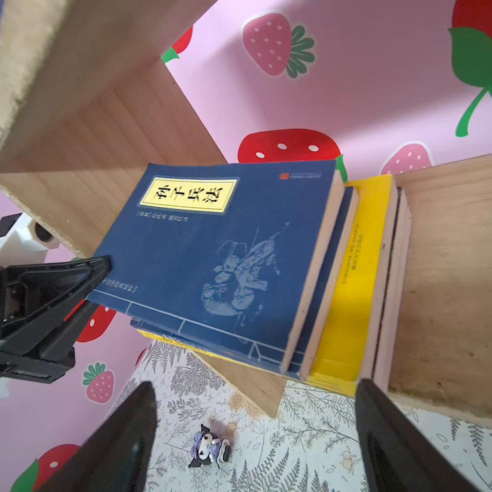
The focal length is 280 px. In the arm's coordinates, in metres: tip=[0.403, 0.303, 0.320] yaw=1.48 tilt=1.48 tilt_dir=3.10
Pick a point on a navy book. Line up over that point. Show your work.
Navy book: at (215, 243)
Going straight down, the gripper lands at: (344, 489)
Offset right in the picture ~ -0.029 m
Offset up in the picture ~ 0.110 m
Picture right, in the arm's axes = (cos(yaw), sin(yaw)) = (cos(1.48), sin(1.48)) = (0.091, 0.996)
Picture up, in the arm's axes = (-sin(yaw), cos(yaw)) = (-0.996, 0.091)
Move = offset right * picture right + offset up * picture up = -0.029 * (0.091, 0.996) + 0.110 * (-0.996, 0.091) = (-0.112, -0.019) m
Goal = tip + move = (0.403, 0.303) + (-0.112, -0.019) = (0.291, 0.284) m
Length of the move = sqrt((-0.112)**2 + (-0.019)**2) = 0.114 m
Lined up before the move (within 0.02 m)? 0.114 >= 0.02, so no
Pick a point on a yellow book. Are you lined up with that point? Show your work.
Yellow book: at (357, 303)
Going straight down, the gripper lands at: (344, 489)
Offset right in the picture ~ 0.042 m
Offset up in the picture ~ 0.057 m
Picture right, in the arm's axes = (cos(yaw), sin(yaw)) = (cos(1.48), sin(1.48)) = (0.091, 0.996)
Picture up, in the arm's axes = (-sin(yaw), cos(yaw)) = (-0.996, 0.091)
Move = offset right * picture right + offset up * picture up = 0.042 * (0.091, 0.996) + 0.057 * (-0.996, 0.091) = (-0.053, 0.047) m
Goal = tip + move = (0.403, 0.303) + (-0.053, 0.047) = (0.350, 0.350) m
Length of the move = sqrt((-0.053)**2 + 0.047**2) = 0.071 m
Lined up (within 0.02 m)? 0.071 >= 0.02, so no
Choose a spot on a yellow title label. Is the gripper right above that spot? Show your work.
Yellow title label: at (201, 195)
Going straight down, the gripper lands at: (344, 489)
Offset right in the picture ~ -0.035 m
Offset up in the picture ~ 0.157 m
Picture right, in the arm's axes = (cos(yaw), sin(yaw)) = (cos(1.48), sin(1.48)) = (0.091, 0.996)
Picture up, in the arm's axes = (-sin(yaw), cos(yaw)) = (-0.996, 0.091)
Move = offset right * picture right + offset up * picture up = -0.035 * (0.091, 0.996) + 0.157 * (-0.996, 0.091) = (-0.160, -0.021) m
Goal = tip + move = (0.403, 0.303) + (-0.160, -0.021) = (0.243, 0.282) m
Length of the move = sqrt((-0.160)**2 + (-0.021)**2) = 0.161 m
Lined up (within 0.02 m)? 0.161 >= 0.02, so no
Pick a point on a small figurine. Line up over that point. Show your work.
Small figurine: at (209, 452)
Going straight down, the gripper lands at: (344, 489)
Offset right in the picture ~ -0.232 m
Offset up in the picture ~ 0.128 m
Picture right, in the arm's axes = (cos(yaw), sin(yaw)) = (cos(1.48), sin(1.48)) = (0.091, 0.996)
Picture up, in the arm's axes = (-sin(yaw), cos(yaw)) = (-0.996, 0.091)
Move = offset right * picture right + offset up * picture up = -0.232 * (0.091, 0.996) + 0.128 * (-0.996, 0.091) = (-0.149, -0.219) m
Goal = tip + move = (0.403, 0.303) + (-0.149, -0.219) = (0.254, 0.084) m
Length of the move = sqrt((-0.149)**2 + (-0.219)**2) = 0.265 m
Lined up before the move (within 0.02 m)? 0.265 >= 0.02, so no
